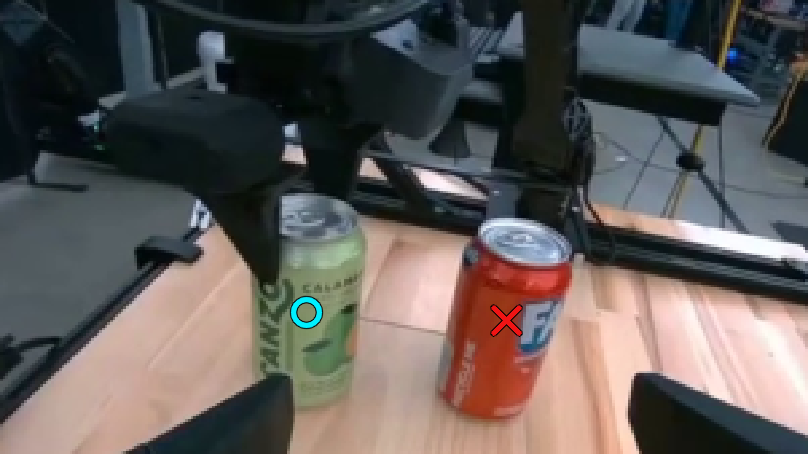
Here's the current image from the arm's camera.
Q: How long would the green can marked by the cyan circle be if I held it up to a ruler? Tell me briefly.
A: 12.5 cm end to end.
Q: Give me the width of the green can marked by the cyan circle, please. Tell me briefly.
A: Something like 5.8 cm.
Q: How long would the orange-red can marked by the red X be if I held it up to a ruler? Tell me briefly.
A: Somewhere around 12.8 cm.
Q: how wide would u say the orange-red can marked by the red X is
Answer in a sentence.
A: It's about 6.3 cm across.
